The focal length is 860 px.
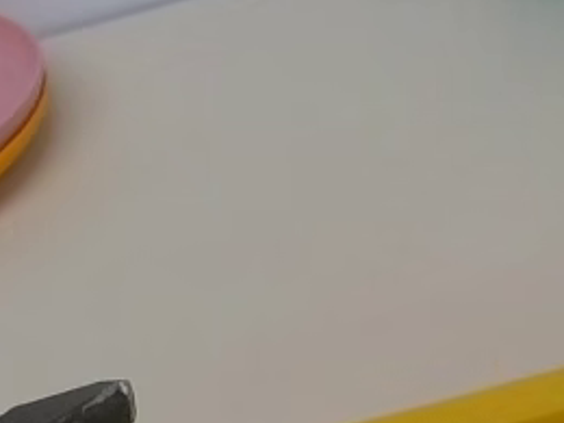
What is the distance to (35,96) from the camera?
15.65 inches

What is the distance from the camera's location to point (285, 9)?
496 millimetres

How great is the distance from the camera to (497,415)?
0.158 meters

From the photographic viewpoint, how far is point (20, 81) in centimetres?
41.6

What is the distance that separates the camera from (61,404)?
0.290 feet
